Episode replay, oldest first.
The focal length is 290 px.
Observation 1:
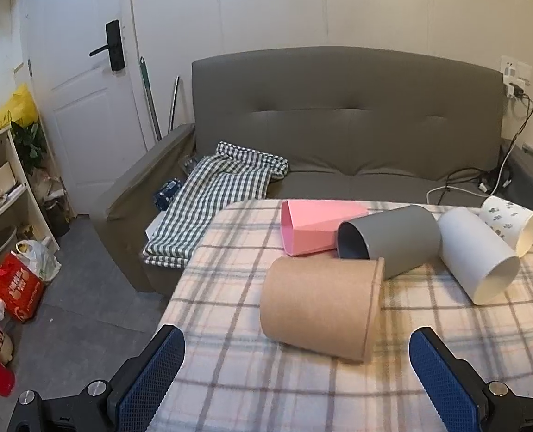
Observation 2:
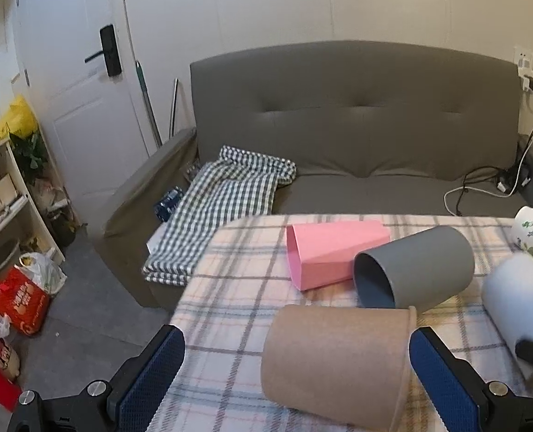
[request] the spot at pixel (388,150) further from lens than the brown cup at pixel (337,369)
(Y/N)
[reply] Y
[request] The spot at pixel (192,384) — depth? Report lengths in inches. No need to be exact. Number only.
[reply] 8
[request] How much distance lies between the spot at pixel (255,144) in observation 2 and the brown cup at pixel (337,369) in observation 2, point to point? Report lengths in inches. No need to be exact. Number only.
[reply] 35
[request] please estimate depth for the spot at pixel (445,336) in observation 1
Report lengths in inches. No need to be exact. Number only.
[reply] 8
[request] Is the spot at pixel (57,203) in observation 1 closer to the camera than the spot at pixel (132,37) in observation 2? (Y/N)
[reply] N
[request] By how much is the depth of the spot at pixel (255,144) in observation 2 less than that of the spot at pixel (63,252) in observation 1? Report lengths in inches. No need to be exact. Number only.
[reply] 16
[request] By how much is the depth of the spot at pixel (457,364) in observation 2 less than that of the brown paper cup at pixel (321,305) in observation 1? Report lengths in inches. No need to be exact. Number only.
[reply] 5
